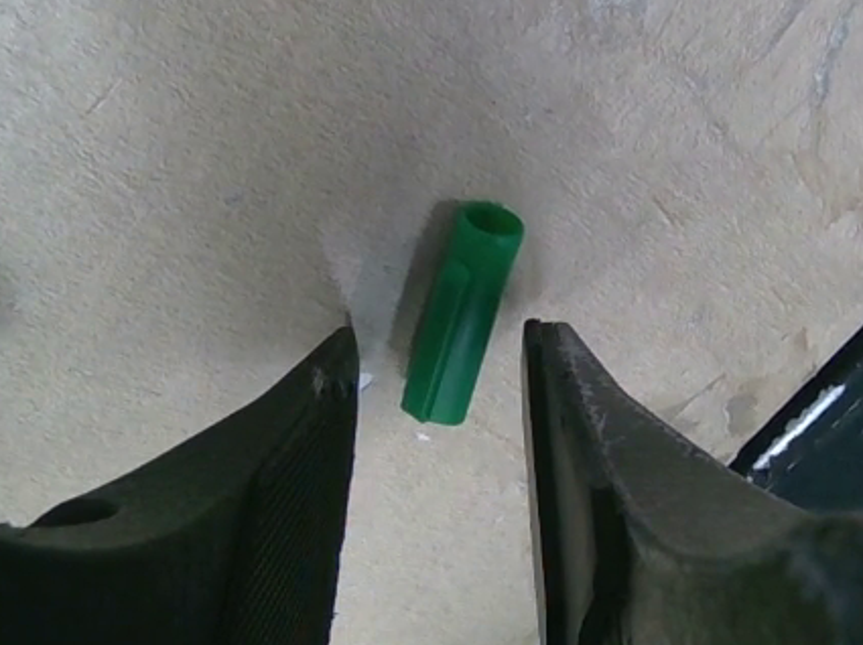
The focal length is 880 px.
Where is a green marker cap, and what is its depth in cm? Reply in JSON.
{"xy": [455, 323], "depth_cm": 14.6}
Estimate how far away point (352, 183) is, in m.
0.134
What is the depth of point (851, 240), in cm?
17.5
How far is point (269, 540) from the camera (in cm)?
8.6
